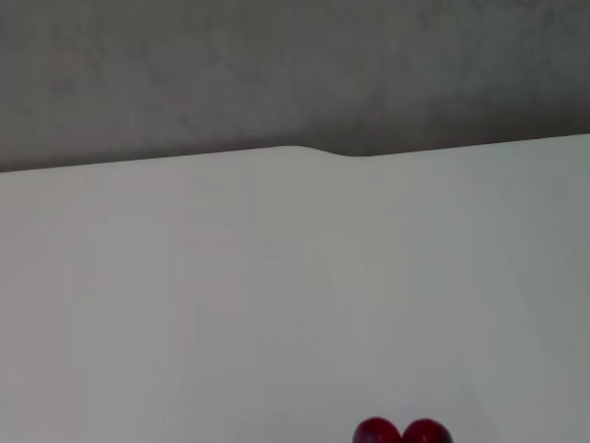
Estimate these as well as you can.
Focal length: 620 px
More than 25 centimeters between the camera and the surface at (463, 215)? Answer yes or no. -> yes
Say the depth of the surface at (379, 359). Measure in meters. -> Depth: 0.345 meters.
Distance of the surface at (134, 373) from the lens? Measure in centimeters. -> I'd say 34.2 centimeters.
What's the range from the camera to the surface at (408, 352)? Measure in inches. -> I'd say 13.7 inches.
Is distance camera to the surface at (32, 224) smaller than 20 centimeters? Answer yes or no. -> no
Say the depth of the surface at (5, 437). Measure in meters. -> 0.316 meters, roughly.
